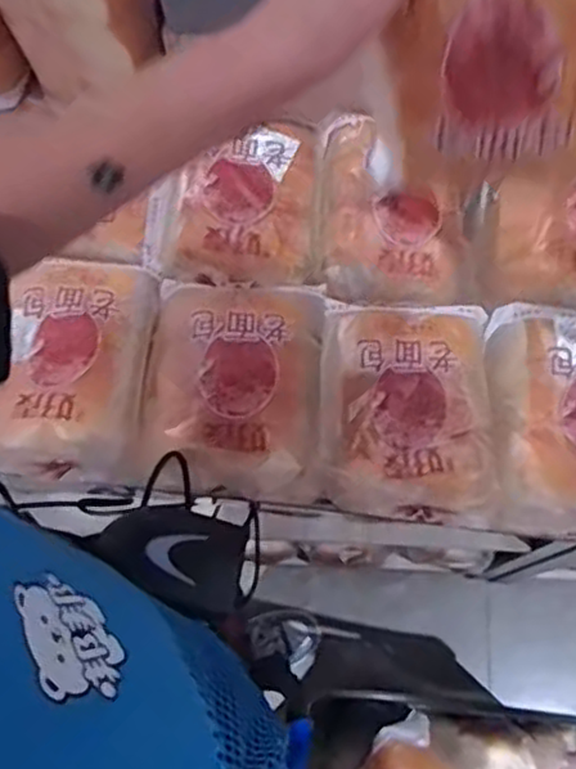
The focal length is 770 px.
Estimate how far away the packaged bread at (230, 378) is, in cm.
65.8
